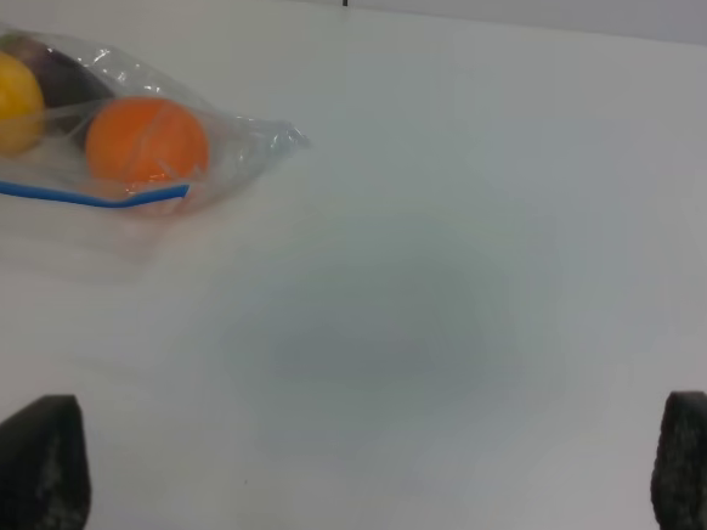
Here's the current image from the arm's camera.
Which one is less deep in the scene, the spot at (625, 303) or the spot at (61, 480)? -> It looks like the spot at (61, 480) is nearer.
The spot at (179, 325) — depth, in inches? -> I'd say 16.2 in.
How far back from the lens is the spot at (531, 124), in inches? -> 21.5 in, roughly.
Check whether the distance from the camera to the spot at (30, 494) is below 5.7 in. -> Yes
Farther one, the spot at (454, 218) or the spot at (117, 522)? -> The spot at (454, 218) is the farther one.
